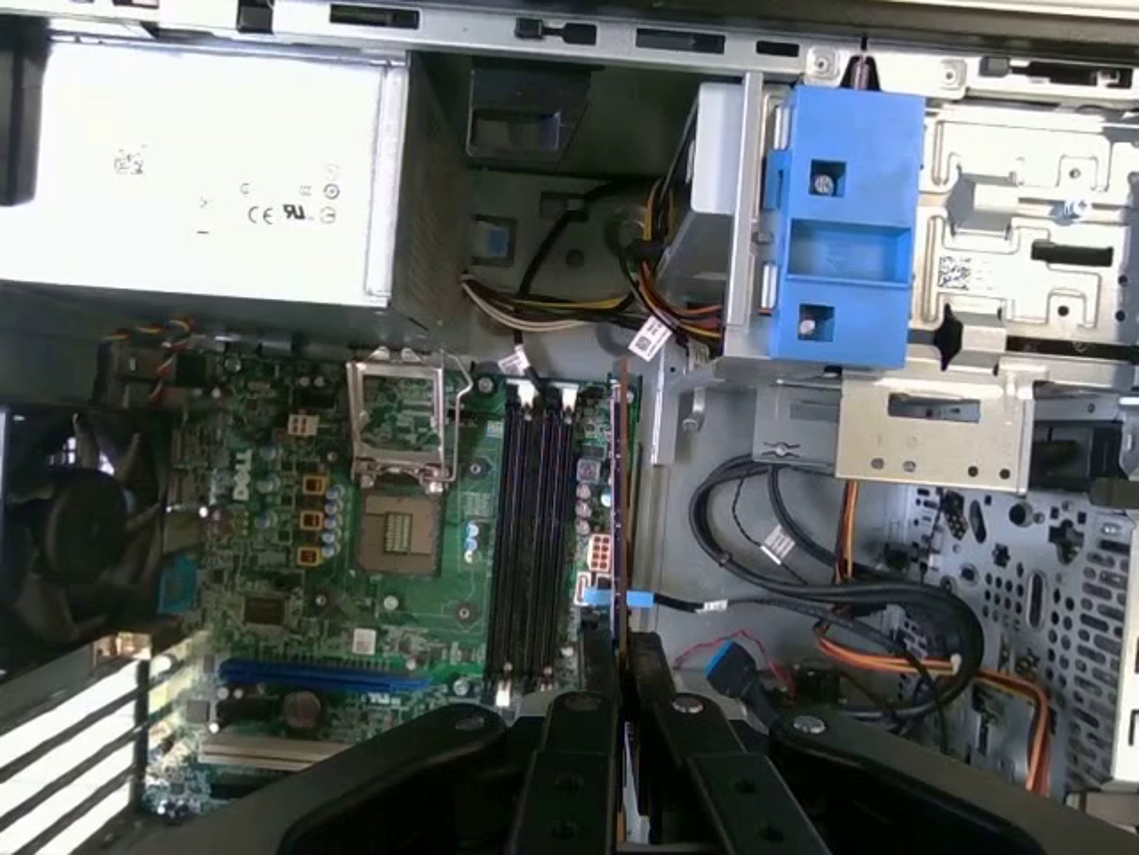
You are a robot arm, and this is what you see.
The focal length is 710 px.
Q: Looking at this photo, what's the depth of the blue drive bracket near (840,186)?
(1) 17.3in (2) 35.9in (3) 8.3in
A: 3
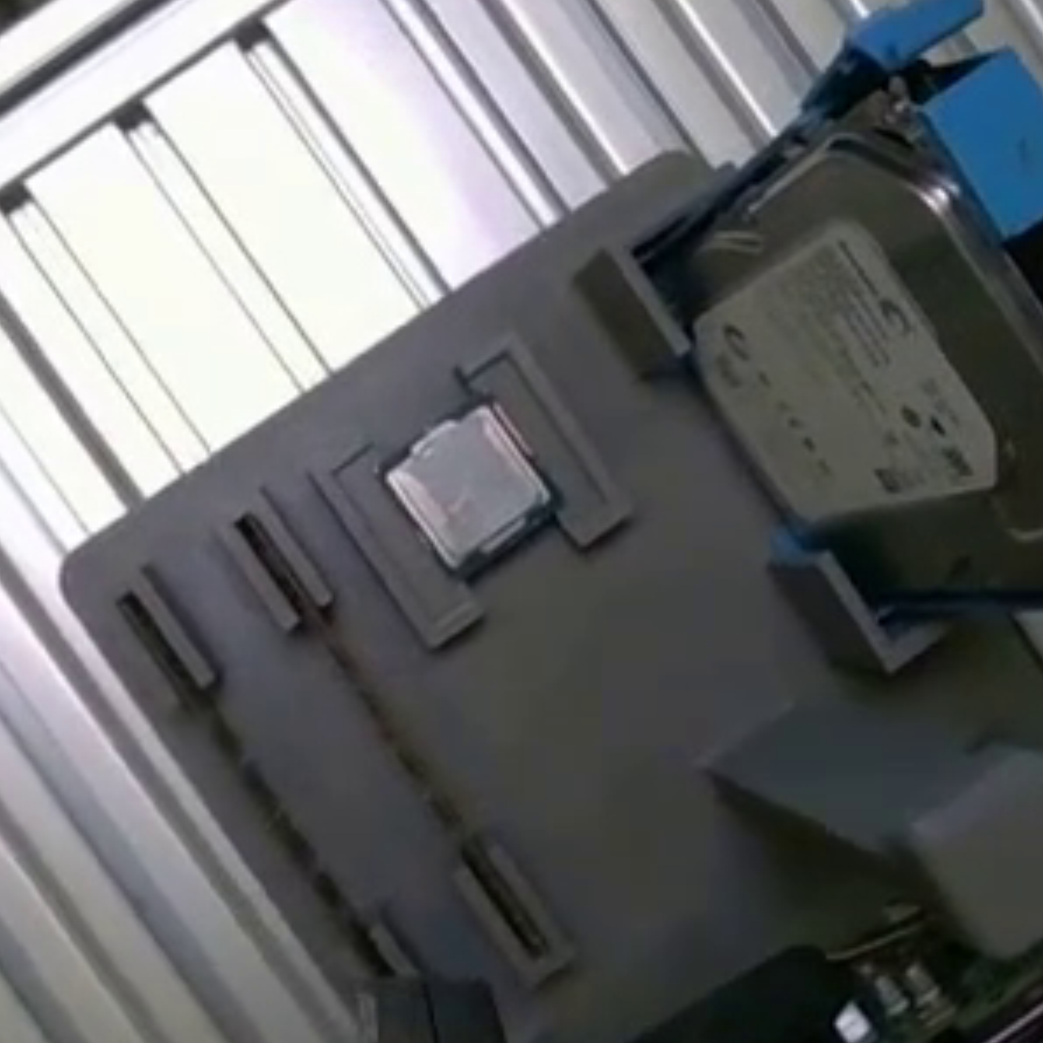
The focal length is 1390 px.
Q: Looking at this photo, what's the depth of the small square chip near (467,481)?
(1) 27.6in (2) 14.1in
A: 2
